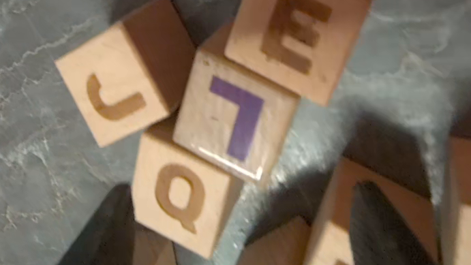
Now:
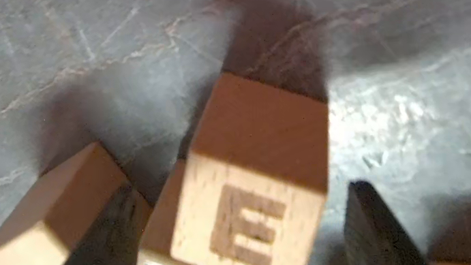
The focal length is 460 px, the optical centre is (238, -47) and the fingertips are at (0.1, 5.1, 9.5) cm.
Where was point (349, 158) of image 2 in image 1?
[386, 26]
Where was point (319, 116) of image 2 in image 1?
out of view
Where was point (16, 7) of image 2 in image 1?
out of view
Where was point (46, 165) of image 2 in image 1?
[118, 14]
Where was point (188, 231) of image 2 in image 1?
[244, 31]
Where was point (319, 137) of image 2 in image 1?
out of view
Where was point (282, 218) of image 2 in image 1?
[327, 22]
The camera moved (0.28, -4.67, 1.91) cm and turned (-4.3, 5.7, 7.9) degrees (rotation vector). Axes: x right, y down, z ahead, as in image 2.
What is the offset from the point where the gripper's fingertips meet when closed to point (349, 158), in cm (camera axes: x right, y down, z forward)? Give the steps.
Match in image 1: (386, 26)
Lens distortion: small
Corrected for the turn = (386, 26) rotated by (4.3, -5.7, -7.9) degrees = (342, -28)
Shift in y = -28 - 158 = -186 px
Pixels from centre = -28 - (-47) = 19 px
Depth = (focal length · move down - pixels from centre · move ahead) / shift = (460 · (-4.67) - 19 · 1.91) / (-186) = (-2148.2 - 36.29) / (-186) = -2184.49 / (-186) = 11.7 cm
Right of the camera ≈ 2.8 cm
Down from the camera ≈ 4.9 cm
Offset = (right, down, depth) - fingertips = (2.8, 4.9, 11.7) - (0.1, 5.1, 9.5) = (2.7, -0.2, 2.2) cm
Is that point where the fingertips would close? no
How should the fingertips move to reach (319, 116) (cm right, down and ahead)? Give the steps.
Match in image 1: out of view, so can't triangulate
Depth by eye ≈ 11.4 cm
Right of the camera ≈ 2.0 cm
Down from the camera ≈ 3.8 cm
Offset = (right, down, depth) - fingertips = (2.0, 3.8, 11.4) - (0.1, 5.1, 9.5) = (1.9, -1.3, 1.9) cm
Is that point where the fingertips would close? no
